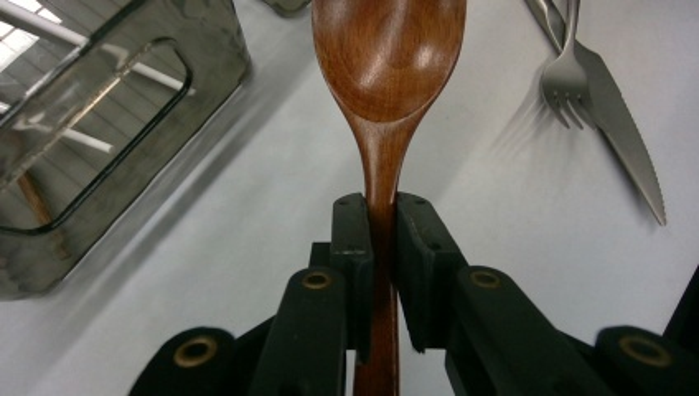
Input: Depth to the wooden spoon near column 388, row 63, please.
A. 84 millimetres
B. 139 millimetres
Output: A.
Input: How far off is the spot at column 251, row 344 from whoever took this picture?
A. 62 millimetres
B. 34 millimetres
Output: A.
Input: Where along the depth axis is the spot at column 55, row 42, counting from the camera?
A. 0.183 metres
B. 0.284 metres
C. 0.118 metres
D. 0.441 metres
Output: A.
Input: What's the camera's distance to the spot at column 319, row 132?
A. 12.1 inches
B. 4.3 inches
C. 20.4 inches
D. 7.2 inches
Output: D.
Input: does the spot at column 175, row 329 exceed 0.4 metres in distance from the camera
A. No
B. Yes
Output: A.
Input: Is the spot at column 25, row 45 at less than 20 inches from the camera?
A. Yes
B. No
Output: A.
